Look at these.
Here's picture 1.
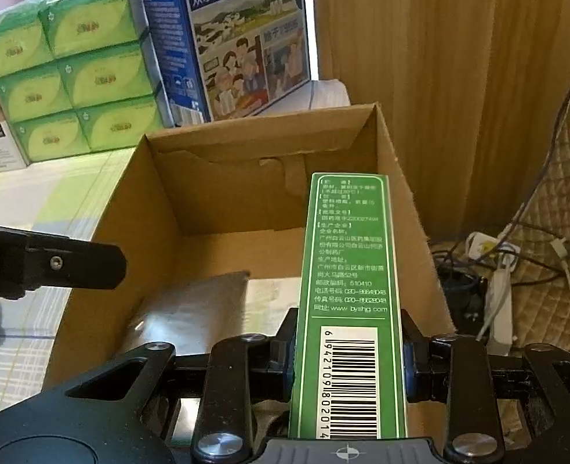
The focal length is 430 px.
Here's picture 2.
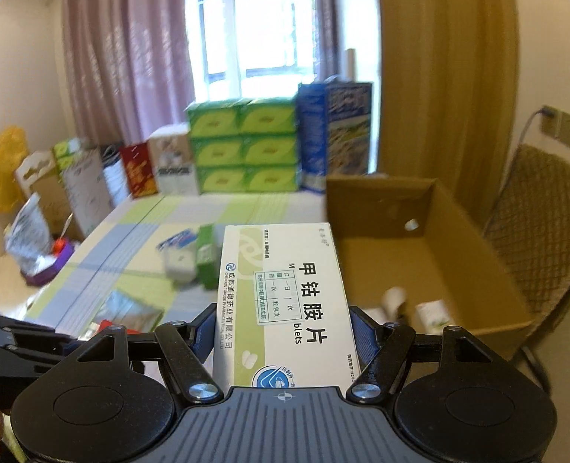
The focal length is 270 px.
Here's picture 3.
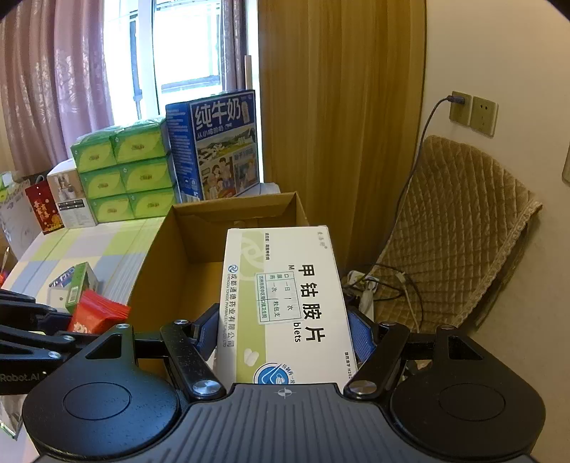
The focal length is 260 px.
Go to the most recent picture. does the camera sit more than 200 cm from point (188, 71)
No

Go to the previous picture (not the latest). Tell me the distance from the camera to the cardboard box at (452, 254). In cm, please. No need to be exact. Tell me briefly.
It's 38 cm away.

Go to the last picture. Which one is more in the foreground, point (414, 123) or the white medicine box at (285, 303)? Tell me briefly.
Looks like the white medicine box at (285, 303).

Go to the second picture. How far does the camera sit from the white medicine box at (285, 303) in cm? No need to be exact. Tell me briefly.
Depth: 13 cm.

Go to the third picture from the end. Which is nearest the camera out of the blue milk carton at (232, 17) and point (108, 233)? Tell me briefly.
Closer: point (108, 233)

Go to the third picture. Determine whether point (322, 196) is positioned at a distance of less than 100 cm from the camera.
Yes

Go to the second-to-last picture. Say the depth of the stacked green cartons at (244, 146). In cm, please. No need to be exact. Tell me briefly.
Close to 64 cm.

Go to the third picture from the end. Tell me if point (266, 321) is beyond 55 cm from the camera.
No

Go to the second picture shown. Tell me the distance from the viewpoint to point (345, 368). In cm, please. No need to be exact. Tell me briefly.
11 cm or so.

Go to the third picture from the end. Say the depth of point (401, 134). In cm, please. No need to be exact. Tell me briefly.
Maybe 75 cm.

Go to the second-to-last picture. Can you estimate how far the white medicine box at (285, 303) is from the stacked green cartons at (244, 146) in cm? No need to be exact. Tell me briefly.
Best guess: 57 cm.

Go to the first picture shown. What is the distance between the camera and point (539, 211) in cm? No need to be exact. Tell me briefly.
About 70 cm.

